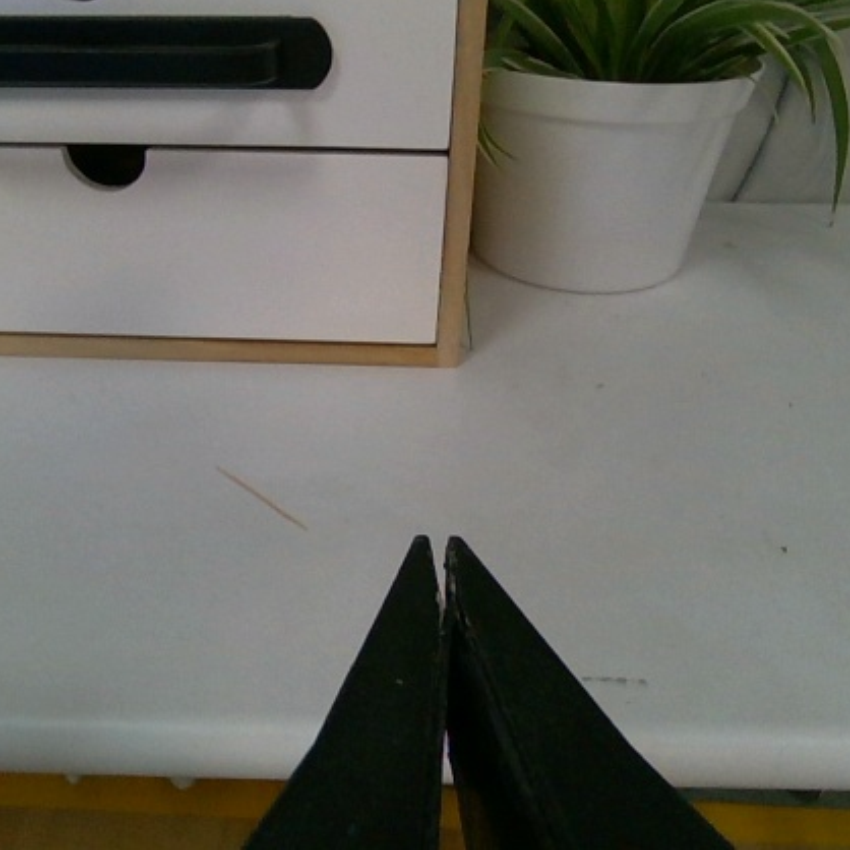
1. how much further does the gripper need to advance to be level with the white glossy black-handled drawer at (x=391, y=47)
I'd say 286 millimeters.
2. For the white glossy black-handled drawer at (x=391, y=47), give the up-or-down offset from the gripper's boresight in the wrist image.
A correction of 18 millimeters up.
